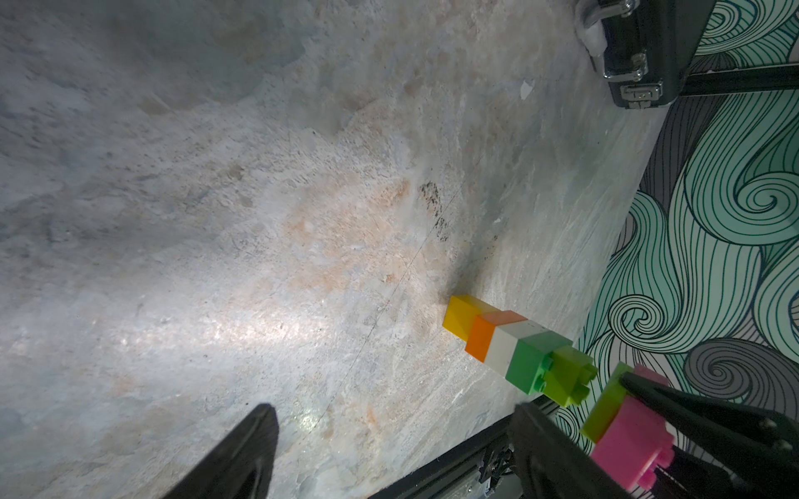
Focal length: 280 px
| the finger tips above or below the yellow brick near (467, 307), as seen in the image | Below. |
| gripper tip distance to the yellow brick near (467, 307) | 0.177 m. |
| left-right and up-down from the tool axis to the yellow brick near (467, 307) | Right by 0.067 m / down by 0.069 m. |
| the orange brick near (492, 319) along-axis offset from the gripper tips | 0.125 m. |
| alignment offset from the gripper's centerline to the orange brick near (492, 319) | Right by 0.082 m / down by 0.064 m. |
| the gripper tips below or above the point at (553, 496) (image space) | Above. |
